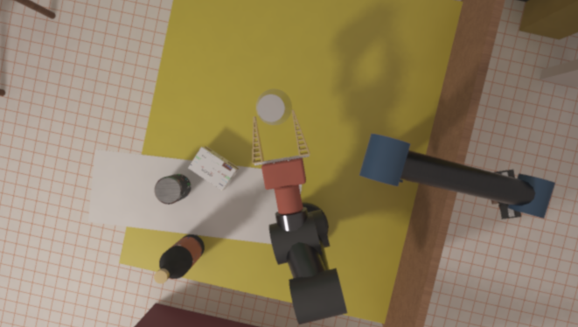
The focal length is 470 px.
Q: I'm trying to tell which is farther from the camera, the can at (172, 188) or the cup at (274, 107). Reply in plain English.
A: Looks like the can.
Q: Could you estimate how far the box at (213, 168) is from the camera? Reply in plain English.
A: Around 50.0in.
Q: Tell me how far into the scene the spot at pixel (316, 287) sits, measured from the camera. Reply in plain English.
A: Close to 39.3in.
Q: Need to know the nearer one: the spot at pixel (299, 302) or the bottle at (179, 258). Reply in plain English.
A: It's the spot at pixel (299, 302).
Q: Find the distance between the spot at pixel (191, 247) and the camera. Reply in plain English.
A: It's about 48.6in away.
